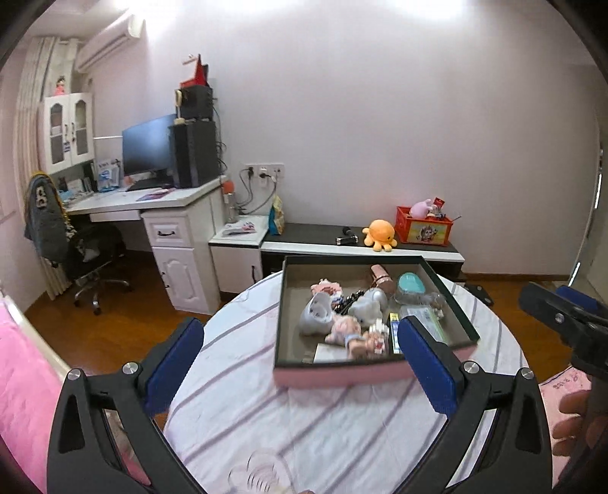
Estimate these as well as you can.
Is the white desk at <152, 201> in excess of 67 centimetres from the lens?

yes

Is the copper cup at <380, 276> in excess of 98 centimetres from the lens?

no

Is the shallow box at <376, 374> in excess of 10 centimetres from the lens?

yes

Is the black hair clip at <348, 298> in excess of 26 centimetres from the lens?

yes

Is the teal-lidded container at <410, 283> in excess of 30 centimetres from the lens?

yes

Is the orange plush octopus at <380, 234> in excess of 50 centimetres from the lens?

yes

